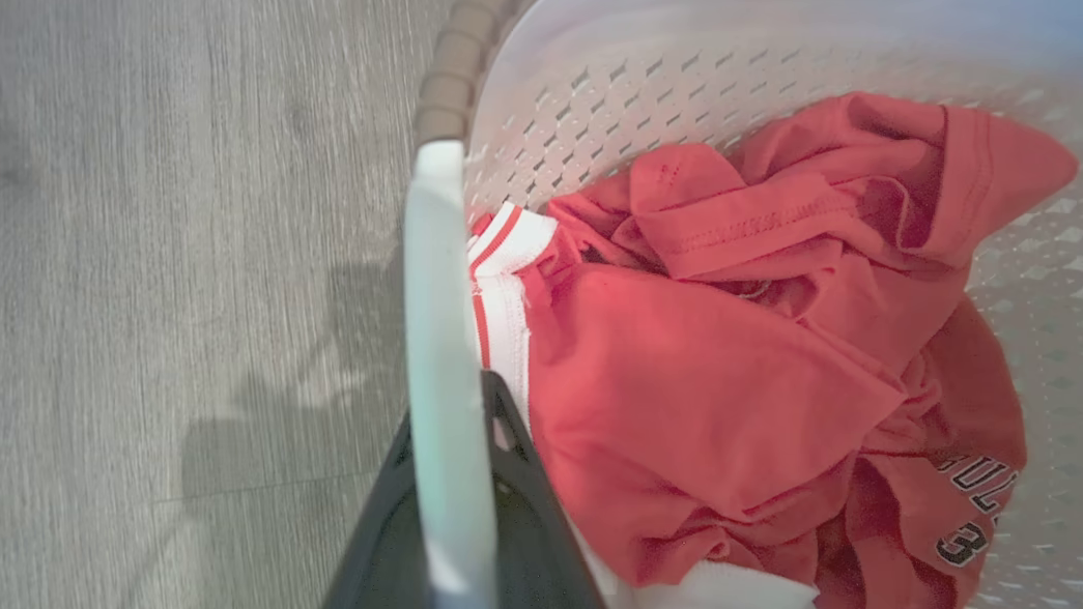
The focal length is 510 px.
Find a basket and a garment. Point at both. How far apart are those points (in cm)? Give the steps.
Basket: pixel (666, 54), depth ≈ 15.2 cm
Garment: pixel (735, 334), depth ≈ 17.6 cm
Offset in the image plane ≈ 9.1 cm
Depth offset = 17.6 − 15.2 = 2.4 cm
Straight-line distance = √(offset in the image plane² + depth offset²) = √(9.1² + 2.4²) = 9.4 cm
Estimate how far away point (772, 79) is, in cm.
17.3
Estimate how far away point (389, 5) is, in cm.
27.2
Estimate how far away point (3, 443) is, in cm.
22.5
